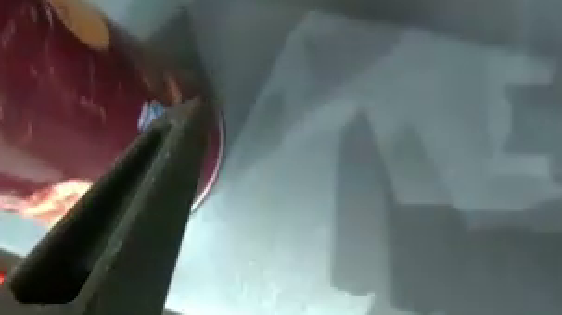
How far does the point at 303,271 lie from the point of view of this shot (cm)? 20.8 centimeters
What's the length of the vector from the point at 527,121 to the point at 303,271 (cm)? 9.2 centimeters
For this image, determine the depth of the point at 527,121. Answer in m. 0.195 meters
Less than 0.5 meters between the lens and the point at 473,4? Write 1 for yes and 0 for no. 1
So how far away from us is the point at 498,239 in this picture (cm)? 18.9 centimeters
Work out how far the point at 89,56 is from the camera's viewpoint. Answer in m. 0.171 meters
